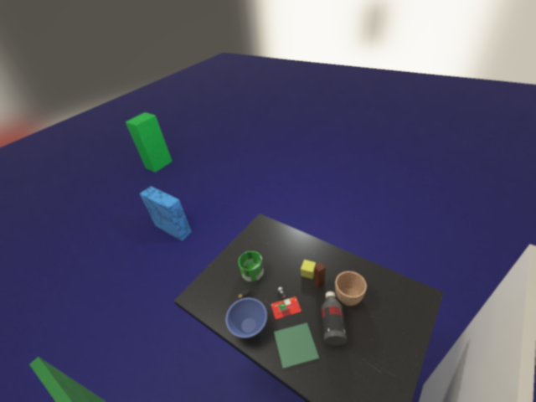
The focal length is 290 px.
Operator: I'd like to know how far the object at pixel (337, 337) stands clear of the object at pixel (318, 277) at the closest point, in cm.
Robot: roughly 4.5 centimetres
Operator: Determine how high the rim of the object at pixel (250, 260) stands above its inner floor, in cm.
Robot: roughly 6.6 centimetres
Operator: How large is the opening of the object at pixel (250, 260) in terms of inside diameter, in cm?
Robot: roughly 7.9 centimetres
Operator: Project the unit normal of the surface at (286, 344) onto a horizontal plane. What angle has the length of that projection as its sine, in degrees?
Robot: roughly 0 degrees
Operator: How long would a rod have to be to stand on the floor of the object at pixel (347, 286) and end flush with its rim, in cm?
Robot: roughly 7.0 centimetres
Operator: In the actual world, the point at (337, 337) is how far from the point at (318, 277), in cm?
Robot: roughly 19.1 centimetres
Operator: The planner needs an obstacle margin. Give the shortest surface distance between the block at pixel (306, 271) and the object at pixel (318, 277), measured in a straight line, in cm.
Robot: roughly 1.8 centimetres
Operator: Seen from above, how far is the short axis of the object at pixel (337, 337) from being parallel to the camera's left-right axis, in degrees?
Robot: roughly 8 degrees
